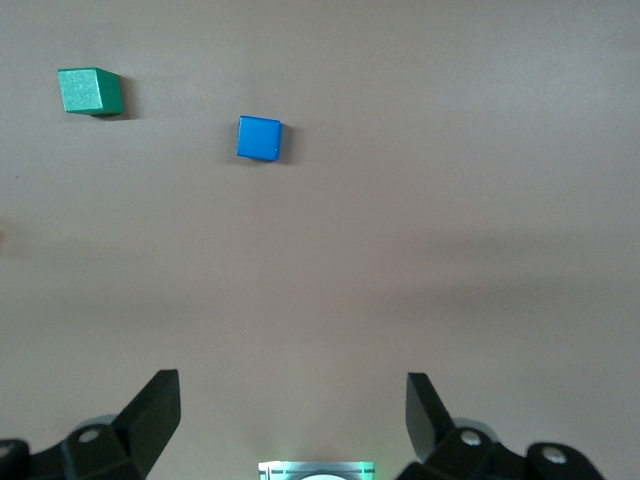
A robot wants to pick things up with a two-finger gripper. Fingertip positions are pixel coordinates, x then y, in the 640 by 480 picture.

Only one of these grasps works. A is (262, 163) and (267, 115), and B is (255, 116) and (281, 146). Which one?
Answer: A

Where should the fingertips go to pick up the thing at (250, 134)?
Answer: [[234, 135], [290, 143]]

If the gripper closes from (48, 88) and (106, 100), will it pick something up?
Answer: No

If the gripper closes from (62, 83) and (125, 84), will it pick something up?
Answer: Yes

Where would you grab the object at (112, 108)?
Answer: [[83, 62], [108, 124]]

